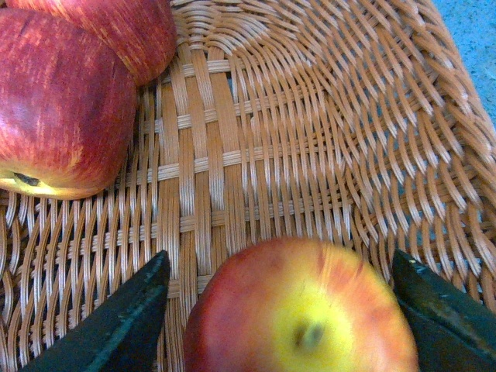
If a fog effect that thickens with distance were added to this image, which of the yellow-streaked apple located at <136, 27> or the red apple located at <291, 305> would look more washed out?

the yellow-streaked apple

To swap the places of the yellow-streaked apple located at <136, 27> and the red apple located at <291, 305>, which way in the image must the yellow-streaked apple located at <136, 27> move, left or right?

right

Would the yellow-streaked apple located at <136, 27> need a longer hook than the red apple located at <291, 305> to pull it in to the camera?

yes

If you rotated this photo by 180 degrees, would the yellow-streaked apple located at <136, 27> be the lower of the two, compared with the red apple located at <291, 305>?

yes

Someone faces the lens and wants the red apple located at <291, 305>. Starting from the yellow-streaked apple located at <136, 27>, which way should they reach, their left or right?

left

